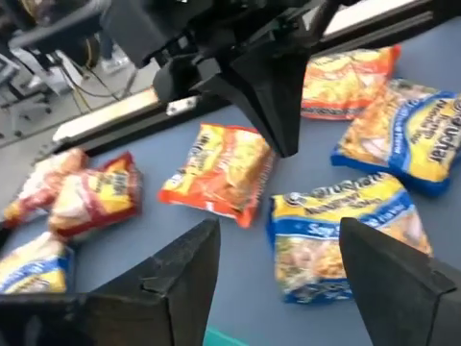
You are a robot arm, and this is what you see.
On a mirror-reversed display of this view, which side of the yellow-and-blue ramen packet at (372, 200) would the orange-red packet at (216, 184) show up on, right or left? Right
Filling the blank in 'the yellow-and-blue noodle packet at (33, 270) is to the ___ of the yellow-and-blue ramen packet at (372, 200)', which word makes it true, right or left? Left
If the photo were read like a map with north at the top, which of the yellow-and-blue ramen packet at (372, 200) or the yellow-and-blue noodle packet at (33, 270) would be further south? The yellow-and-blue noodle packet
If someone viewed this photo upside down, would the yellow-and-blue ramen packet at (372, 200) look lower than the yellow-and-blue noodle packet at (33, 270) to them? Yes
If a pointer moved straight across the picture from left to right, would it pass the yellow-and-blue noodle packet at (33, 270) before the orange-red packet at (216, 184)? Yes
